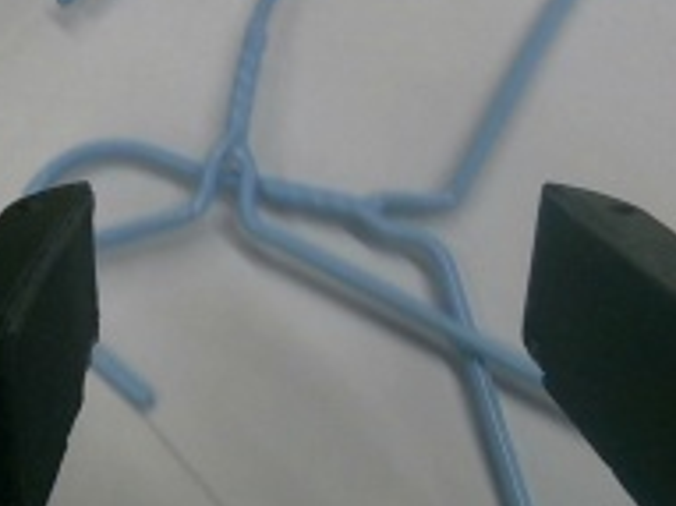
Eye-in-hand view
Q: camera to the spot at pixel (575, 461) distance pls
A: approx. 6.7in
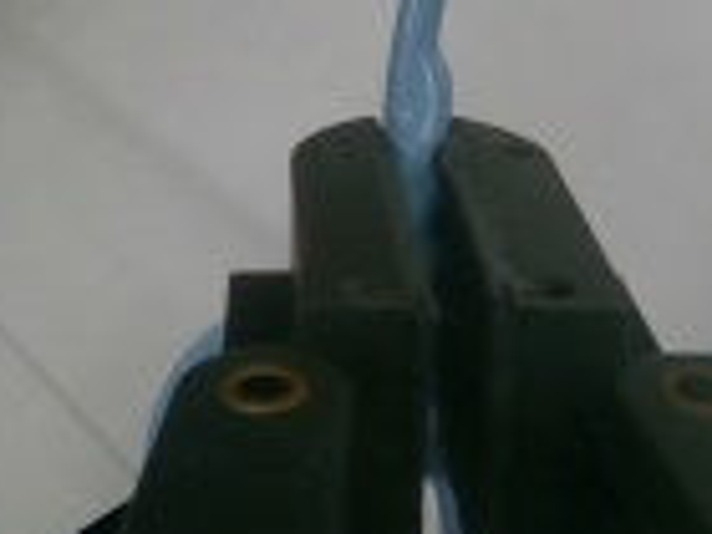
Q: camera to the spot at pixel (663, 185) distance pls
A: approx. 7.4in
